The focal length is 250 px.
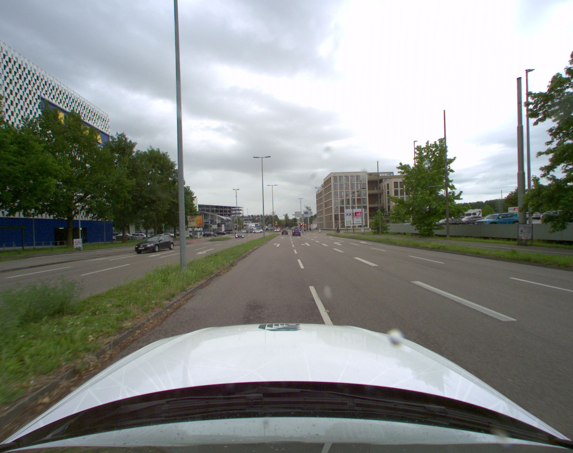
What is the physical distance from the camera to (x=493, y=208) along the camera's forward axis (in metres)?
72.3

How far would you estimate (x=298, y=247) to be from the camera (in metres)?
20.9

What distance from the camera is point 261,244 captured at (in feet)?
80.5

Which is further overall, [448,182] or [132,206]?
[132,206]

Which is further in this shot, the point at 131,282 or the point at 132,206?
the point at 132,206

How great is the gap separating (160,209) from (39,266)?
28.8 m

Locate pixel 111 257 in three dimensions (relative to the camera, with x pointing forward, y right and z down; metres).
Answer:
(19.20, -13.68, 2.38)

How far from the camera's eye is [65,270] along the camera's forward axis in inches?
439

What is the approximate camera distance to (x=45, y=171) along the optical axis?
20282 millimetres

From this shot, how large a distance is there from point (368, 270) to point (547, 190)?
10.4 metres

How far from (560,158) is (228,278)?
15.8 meters

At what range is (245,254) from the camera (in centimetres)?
1459

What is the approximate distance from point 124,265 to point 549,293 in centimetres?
1490

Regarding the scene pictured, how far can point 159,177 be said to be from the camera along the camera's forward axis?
4586 cm

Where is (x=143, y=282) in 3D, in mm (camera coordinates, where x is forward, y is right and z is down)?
(6538, -3794, 1465)

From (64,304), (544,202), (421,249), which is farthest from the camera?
(421,249)

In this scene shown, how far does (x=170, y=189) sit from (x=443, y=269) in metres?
53.8

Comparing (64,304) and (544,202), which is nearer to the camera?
(64,304)

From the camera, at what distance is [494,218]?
92.5 feet

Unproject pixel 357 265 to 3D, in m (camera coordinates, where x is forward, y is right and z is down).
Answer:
(10.31, 2.84, 1.57)

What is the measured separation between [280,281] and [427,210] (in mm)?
25320

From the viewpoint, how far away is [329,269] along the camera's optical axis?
9.65 m

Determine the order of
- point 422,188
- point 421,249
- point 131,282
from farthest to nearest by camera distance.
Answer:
1. point 422,188
2. point 421,249
3. point 131,282
